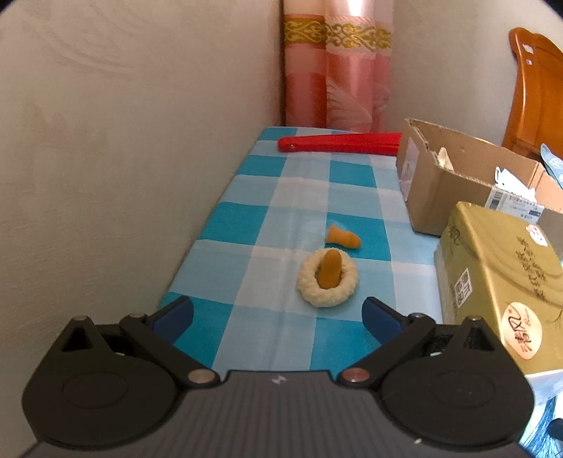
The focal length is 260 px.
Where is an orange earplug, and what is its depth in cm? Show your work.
Pixel: (337, 236)
Edges: (327, 233), (360, 241)
Apparent size = √((360 - 327)² + (241 - 233)²) = 34 px
Physical size ≈ 2.8 cm
Depth = focal length × physical size / apparent size = 260 × 2.8 / 34 = 21.4 cm
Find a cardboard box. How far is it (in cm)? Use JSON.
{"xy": [432, 190], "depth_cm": 18.3}
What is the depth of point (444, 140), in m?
0.26
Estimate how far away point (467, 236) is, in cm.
13.5
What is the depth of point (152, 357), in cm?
6.5
